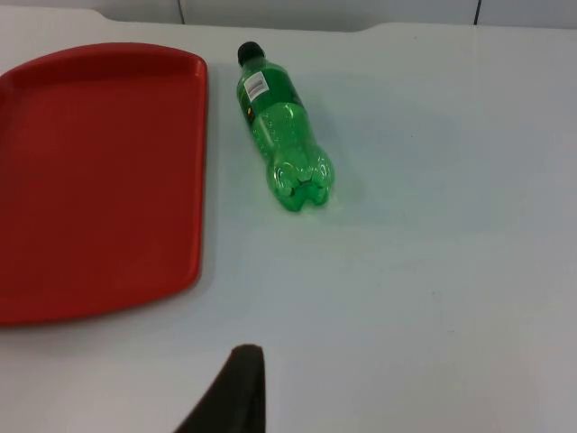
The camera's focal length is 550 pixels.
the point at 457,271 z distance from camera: 46.5 cm
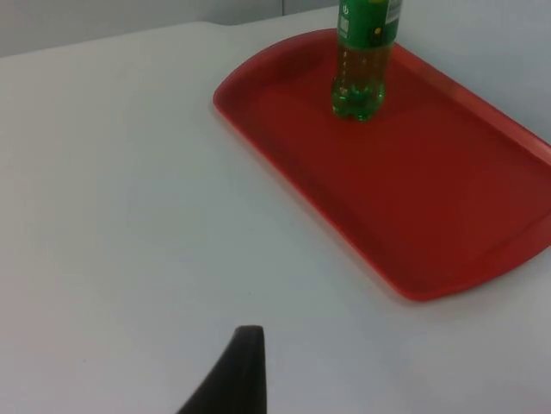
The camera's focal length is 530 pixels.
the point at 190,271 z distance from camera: 47.0 cm
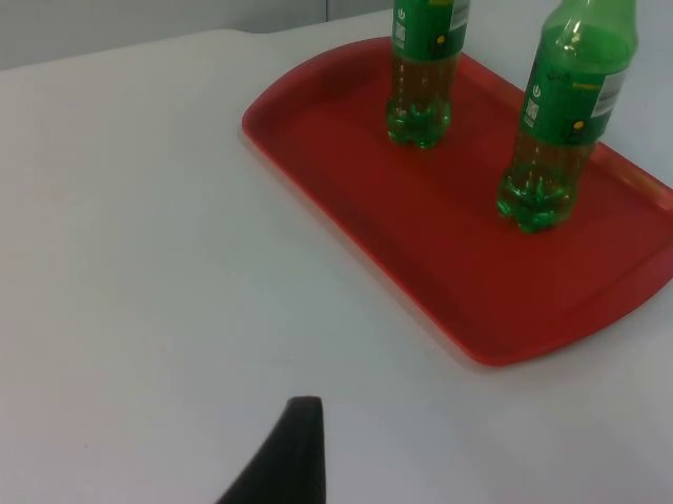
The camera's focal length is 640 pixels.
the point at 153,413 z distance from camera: 42.7 cm
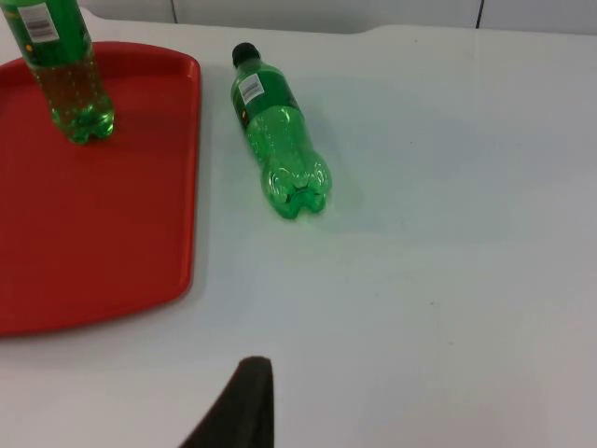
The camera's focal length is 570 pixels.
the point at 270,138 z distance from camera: 51.7 cm
